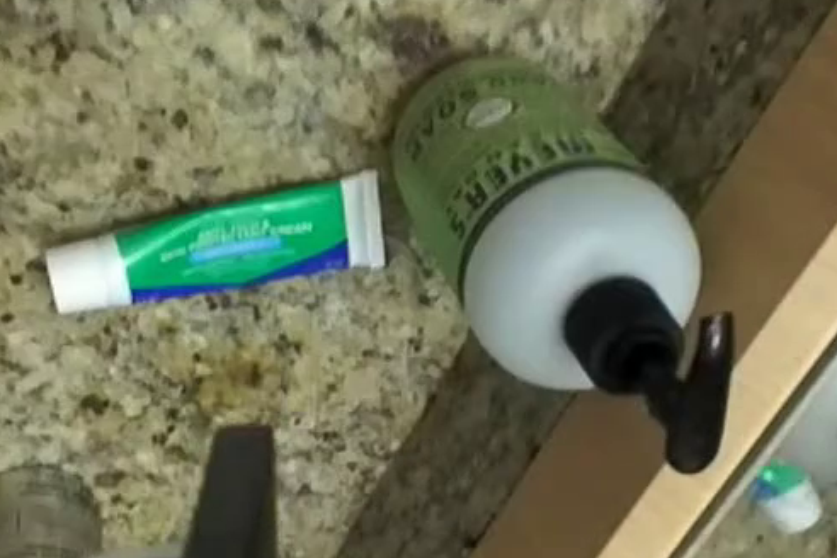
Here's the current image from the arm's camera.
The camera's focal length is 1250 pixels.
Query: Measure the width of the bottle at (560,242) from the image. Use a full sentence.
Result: The real-world width of the bottle at (560,242) is close to 6.3 cm.
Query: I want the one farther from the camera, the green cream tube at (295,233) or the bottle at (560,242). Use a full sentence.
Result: In this photo, of the green cream tube at (295,233) and the bottle at (560,242), the more distant one is the green cream tube.
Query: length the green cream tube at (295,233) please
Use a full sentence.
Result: Lengthwise, the green cream tube at (295,233) comes in at around 11.6 cm.
